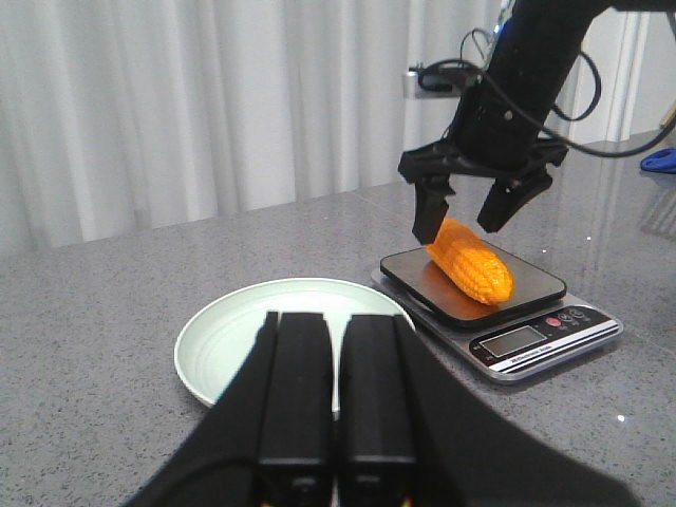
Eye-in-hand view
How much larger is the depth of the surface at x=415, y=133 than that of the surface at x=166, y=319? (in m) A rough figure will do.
Something like 0.41 metres.

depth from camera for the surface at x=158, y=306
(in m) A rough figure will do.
I'd estimate 0.54 metres.

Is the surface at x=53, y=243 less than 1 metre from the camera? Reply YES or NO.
YES

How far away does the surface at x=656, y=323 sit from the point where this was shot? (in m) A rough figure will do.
Around 0.48 metres.

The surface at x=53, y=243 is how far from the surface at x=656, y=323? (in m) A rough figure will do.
0.72 metres

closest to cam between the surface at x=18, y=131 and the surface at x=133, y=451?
The surface at x=133, y=451 is closest.

